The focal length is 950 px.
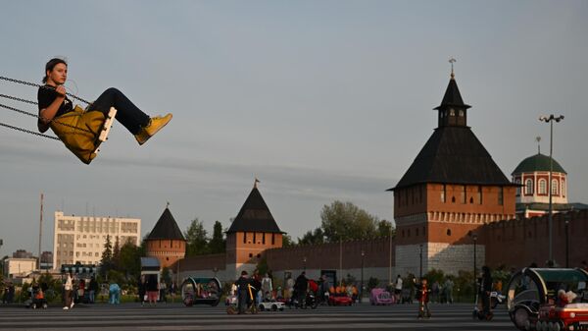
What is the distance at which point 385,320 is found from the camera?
61.8ft

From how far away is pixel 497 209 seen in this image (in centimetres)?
6278

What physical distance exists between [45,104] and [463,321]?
15.1m

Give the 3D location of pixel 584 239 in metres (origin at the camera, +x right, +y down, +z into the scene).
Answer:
(14.60, 3.69, 47.56)

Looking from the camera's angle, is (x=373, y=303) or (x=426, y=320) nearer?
(x=426, y=320)

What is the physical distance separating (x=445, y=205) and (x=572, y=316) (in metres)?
48.3

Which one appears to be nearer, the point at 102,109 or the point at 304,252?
the point at 102,109

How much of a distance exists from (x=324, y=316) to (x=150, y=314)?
420cm

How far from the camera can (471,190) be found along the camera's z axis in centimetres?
6269

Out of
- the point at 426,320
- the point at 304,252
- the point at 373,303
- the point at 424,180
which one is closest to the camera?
the point at 426,320

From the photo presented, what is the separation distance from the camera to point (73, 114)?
4625 mm

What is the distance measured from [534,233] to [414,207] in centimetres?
1272

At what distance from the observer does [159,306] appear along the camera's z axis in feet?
106

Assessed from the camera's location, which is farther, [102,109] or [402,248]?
[402,248]

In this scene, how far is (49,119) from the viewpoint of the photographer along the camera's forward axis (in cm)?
448

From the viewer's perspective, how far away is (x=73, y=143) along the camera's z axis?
455 cm

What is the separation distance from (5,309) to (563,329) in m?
18.6

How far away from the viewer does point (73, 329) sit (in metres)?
14.5

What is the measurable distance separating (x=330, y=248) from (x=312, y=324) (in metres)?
56.5

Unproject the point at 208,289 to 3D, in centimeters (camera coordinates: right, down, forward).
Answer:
(-317, 456, 3497)

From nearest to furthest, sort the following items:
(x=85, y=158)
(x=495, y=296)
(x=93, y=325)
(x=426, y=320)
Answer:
(x=85, y=158), (x=93, y=325), (x=426, y=320), (x=495, y=296)

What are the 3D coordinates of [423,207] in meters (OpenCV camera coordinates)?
(8.53, 2.77, 62.22)

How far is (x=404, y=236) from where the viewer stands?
64.2 meters
